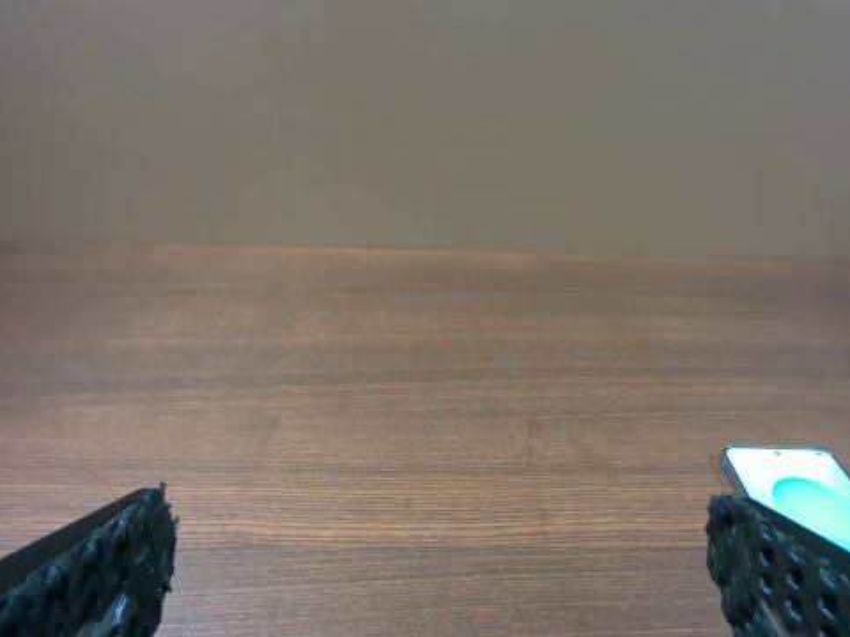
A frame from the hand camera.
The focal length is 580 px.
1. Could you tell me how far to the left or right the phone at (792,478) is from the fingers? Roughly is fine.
8 in right
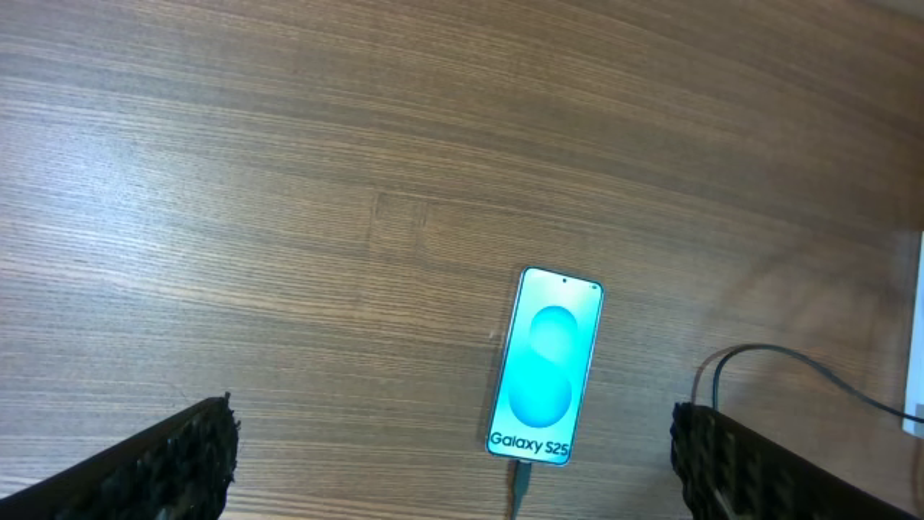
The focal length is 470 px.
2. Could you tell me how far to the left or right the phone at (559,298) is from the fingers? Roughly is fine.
3 in right
